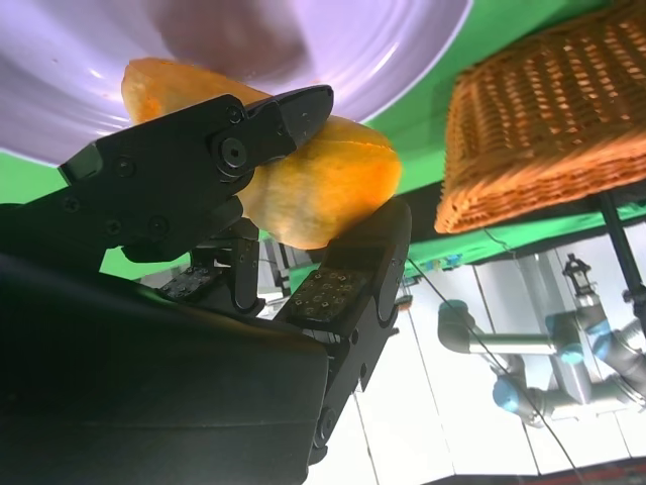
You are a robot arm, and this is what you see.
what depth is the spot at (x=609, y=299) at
Estimated at 166.9 cm.
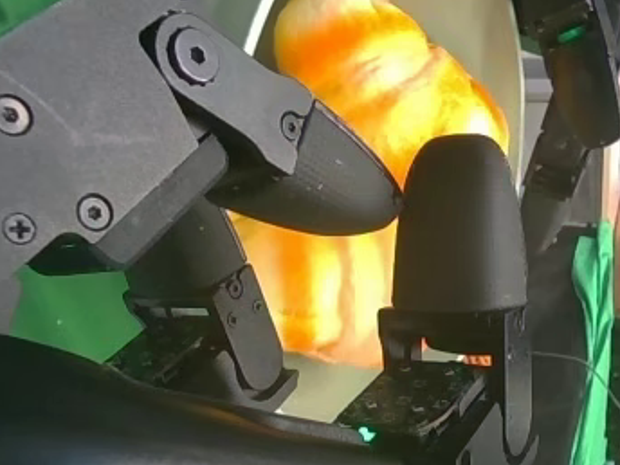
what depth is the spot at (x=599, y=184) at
Estimated at 201.3 cm.
